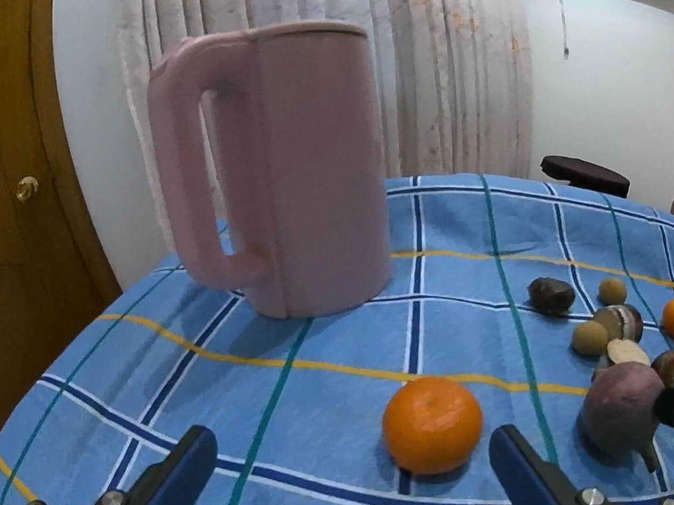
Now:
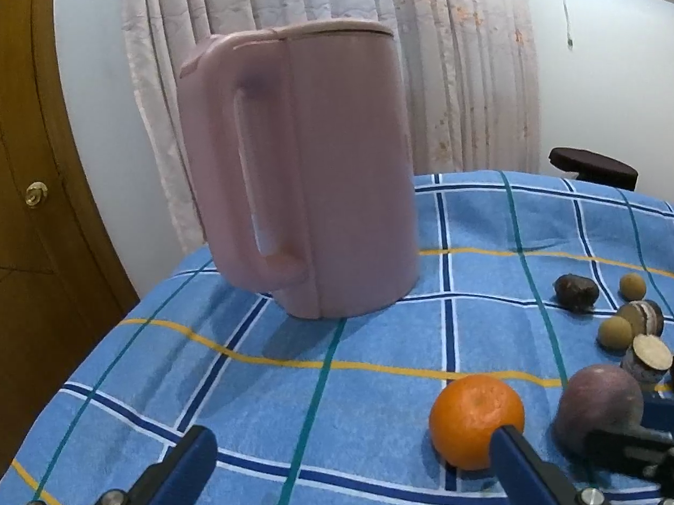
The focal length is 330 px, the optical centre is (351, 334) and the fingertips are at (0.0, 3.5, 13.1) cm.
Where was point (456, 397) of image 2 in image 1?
[409, 399]
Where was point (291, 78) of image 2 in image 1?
[260, 80]
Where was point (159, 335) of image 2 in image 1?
[131, 331]
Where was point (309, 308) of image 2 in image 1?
[276, 308]
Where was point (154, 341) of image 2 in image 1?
[126, 336]
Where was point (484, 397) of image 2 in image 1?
[437, 400]
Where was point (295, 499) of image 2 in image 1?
[246, 496]
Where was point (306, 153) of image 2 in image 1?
[273, 155]
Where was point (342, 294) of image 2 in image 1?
[310, 294]
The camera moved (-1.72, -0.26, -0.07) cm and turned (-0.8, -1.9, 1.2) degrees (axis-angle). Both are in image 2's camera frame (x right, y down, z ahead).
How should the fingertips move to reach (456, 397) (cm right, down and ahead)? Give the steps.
In image 1: (409, 399)
Lens distortion: too large to triangulate
Depth by eye: about 14.5 cm
Right of the camera: about 4.9 cm
Down from the camera: about 2.9 cm
From the fingertips = (right, down, depth) - fingertips = (4.9, 2.9, 14.5) - (0.0, 3.5, 13.1) = (4.9, -0.6, 1.4) cm
If I closed now, would that point be between the fingertips? maybe
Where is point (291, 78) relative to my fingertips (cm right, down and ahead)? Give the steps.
In image 1: (260, 80)
Lens distortion: too large to triangulate
Depth by eye: about 14.3 cm
Right of the camera: about -3.4 cm
Down from the camera: about -14.5 cm
From the fingertips = (right, down, depth) - fingertips = (-3.4, -14.5, 14.3) - (0.0, 3.5, 13.1) = (-3.4, -18.0, 1.2) cm
If I closed now, would that point be between the fingertips? no
